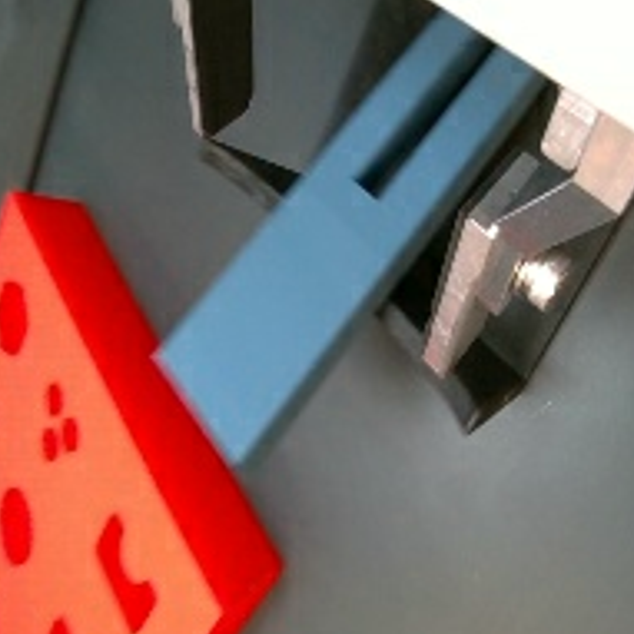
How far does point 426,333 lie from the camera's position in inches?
5.49

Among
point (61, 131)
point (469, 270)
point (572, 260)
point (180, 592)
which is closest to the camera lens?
point (469, 270)

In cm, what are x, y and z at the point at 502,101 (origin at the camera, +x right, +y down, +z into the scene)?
(6.2, -5.4, 17.7)

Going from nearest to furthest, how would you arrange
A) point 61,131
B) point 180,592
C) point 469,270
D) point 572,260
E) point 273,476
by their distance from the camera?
point 469,270
point 572,260
point 180,592
point 273,476
point 61,131

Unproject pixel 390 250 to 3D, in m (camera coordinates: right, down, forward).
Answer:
(0.022, -0.015, 0.163)

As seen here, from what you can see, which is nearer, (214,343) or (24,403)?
(214,343)

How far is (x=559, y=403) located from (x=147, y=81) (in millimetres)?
263

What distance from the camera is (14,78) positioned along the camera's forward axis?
345 millimetres

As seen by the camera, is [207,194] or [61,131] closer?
[207,194]

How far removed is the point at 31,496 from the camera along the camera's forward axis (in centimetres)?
29.6

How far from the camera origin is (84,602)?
271 mm

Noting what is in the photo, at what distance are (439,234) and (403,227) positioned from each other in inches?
2.16

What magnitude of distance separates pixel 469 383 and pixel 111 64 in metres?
0.288

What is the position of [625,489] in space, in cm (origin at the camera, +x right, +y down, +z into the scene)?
(11.0, 4.6, 19.0)

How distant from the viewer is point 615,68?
0.212 ft

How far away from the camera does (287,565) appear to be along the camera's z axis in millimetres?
265

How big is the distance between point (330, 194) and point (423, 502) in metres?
0.114

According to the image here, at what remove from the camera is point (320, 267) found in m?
0.164

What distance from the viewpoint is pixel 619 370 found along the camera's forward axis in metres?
0.191

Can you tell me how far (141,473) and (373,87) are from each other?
17.3 centimetres

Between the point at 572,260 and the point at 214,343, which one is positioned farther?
the point at 572,260

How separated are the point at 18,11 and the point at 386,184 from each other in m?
0.289

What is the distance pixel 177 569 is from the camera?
0.772ft
